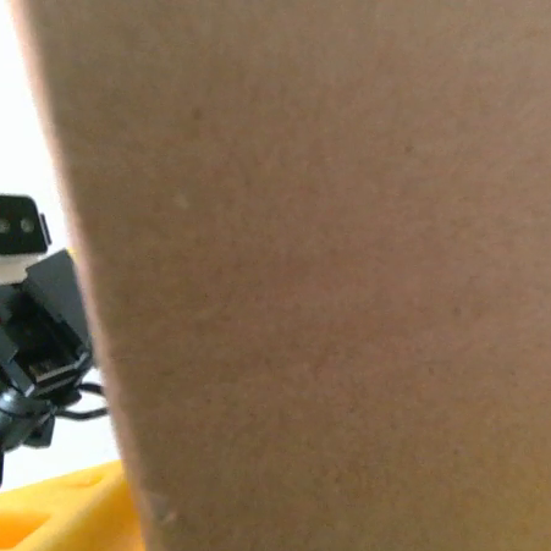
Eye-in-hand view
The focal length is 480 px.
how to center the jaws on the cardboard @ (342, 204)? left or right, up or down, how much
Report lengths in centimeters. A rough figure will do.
right by 0 cm, up by 6 cm
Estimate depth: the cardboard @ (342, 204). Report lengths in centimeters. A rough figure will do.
5 cm
